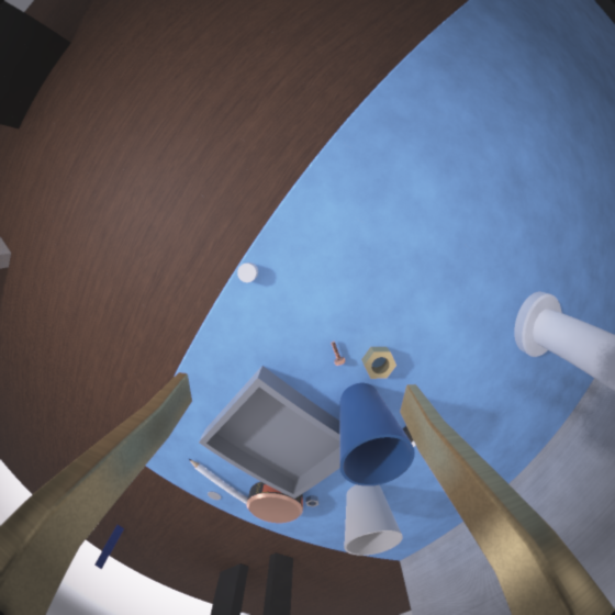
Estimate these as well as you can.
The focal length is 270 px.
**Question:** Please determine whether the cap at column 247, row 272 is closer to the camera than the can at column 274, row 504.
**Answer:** Yes.

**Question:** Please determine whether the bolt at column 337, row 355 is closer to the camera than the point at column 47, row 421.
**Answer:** Yes.

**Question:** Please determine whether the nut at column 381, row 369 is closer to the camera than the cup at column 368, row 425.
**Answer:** No.

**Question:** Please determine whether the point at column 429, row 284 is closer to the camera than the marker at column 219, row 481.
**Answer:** Yes.

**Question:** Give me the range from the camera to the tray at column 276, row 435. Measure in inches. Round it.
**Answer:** It's 13 inches away.

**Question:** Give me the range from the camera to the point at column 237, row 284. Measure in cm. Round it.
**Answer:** Looks like 28 centimeters.

